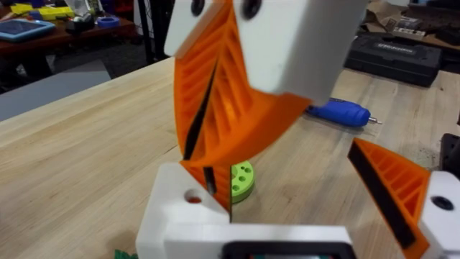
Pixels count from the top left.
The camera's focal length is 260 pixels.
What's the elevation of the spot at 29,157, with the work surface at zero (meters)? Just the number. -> 0.000
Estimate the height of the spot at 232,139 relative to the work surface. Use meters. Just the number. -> 0.235
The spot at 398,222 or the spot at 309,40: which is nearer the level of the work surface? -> spot at 398,222
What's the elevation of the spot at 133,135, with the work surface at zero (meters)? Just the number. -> 0.000
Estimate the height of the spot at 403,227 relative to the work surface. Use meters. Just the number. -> 0.214
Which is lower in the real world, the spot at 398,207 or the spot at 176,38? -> spot at 398,207
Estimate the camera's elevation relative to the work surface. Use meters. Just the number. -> 0.295
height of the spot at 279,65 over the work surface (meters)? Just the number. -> 0.266
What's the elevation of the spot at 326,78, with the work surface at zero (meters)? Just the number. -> 0.259
